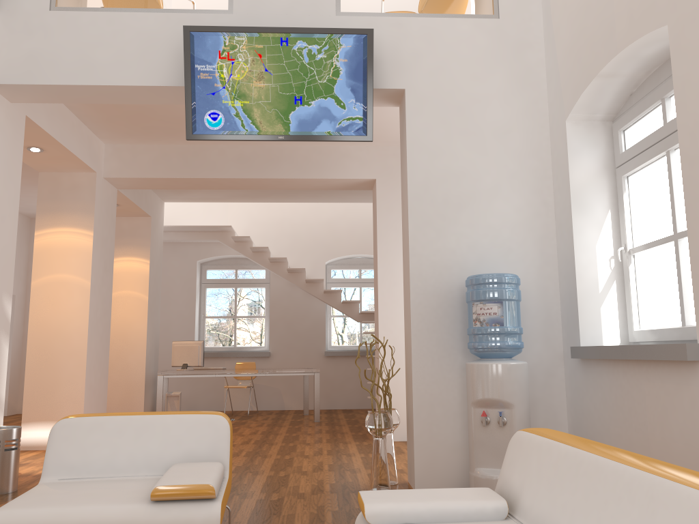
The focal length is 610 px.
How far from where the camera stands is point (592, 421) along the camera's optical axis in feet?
13.0

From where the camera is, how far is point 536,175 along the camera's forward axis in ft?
15.2

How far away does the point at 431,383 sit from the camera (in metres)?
4.37

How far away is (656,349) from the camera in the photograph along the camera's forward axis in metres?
3.10

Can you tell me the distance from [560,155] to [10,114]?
4.33 metres

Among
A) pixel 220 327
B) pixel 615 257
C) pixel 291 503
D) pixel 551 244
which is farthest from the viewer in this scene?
pixel 220 327

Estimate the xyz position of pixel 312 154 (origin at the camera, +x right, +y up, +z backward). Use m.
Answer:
(-0.43, 1.26, -7.12)

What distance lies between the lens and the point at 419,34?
15.6 feet

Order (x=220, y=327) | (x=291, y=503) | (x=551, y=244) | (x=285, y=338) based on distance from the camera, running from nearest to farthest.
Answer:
(x=291, y=503), (x=551, y=244), (x=285, y=338), (x=220, y=327)

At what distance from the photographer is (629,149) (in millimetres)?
4133

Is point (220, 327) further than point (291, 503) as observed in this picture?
Yes

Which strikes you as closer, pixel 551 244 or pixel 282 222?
pixel 551 244

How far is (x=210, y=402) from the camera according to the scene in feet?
34.3

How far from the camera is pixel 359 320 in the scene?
10.1 m

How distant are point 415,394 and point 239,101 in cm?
250

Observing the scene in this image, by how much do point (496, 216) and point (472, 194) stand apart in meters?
0.25

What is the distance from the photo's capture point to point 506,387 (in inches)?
155

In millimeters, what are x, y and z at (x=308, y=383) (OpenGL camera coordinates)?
(-711, -2132, -10592)

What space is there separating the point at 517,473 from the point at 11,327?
1006cm

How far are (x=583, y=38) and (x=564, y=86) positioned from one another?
0.39 m

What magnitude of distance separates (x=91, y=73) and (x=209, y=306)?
28.2 feet

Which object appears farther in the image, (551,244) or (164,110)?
(164,110)

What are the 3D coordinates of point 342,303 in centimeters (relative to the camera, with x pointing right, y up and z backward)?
(-12, -70, -1015)
